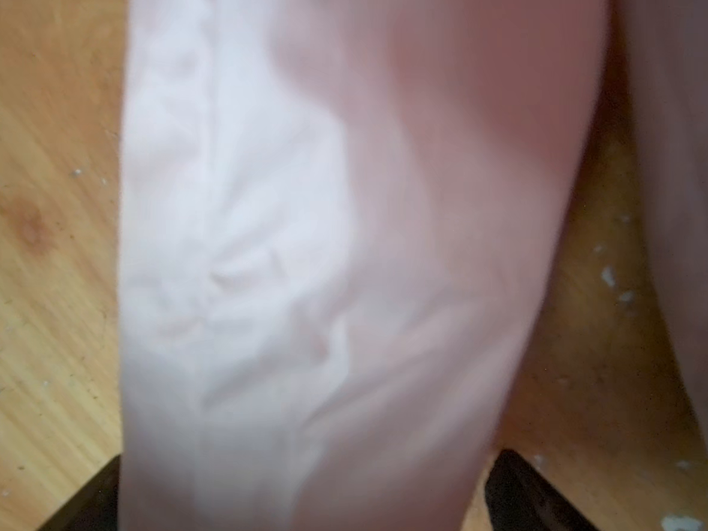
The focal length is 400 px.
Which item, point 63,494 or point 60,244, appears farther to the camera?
point 63,494

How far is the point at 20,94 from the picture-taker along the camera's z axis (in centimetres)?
9.3

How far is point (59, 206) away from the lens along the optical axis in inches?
3.95

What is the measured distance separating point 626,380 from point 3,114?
167 mm

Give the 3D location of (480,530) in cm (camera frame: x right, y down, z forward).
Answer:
(3.4, 6.8, 12.0)

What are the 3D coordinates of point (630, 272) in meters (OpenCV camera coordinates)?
(0.061, 0.001, 0.097)

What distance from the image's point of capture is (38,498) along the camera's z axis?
130 mm

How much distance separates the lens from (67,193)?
99 millimetres

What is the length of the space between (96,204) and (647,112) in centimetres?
12.9

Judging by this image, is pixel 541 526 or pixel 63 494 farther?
pixel 63 494

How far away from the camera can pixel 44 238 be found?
10.3cm

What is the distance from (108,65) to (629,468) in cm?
15.9

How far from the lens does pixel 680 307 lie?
0.098 metres

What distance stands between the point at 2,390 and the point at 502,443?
0.149 metres

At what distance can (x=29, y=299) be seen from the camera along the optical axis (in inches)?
4.28

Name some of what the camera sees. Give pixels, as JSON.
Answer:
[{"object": "pink sleeve", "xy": [315, 204]}]

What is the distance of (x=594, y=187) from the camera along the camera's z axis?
0.092m

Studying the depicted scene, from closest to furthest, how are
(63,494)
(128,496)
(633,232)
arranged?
(128,496)
(633,232)
(63,494)
